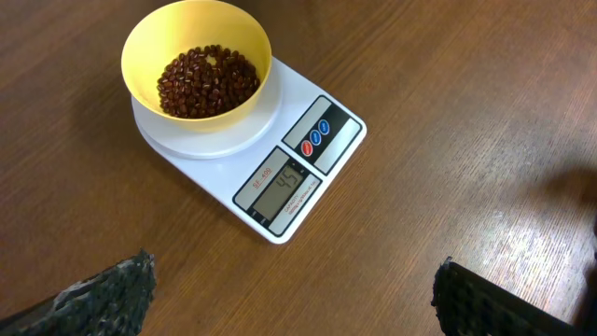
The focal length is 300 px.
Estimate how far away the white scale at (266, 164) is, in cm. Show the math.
Physical span ≈ 15.2 cm
Edges: (198, 184), (288, 67)
Span in pixels = sqrt((288 - 198)^2 + (184 - 67)^2) = 148 px
Distance from the camera = focal length * physical span / span in pixels = 300 * 15.2 / 148 = 30.8 cm
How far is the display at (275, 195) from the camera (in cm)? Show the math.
Physical span ≈ 5.1 cm
Edges: (261, 214), (295, 171)
Span in pixels = sqrt((295 - 261)^2 + (214 - 171)^2) = 55 px
Distance from the camera = focal length * physical span / span in pixels = 300 * 5.1 / 55 = 27.8 cm
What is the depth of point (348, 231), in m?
0.292
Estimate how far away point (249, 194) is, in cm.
27.6
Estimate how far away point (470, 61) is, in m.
0.369
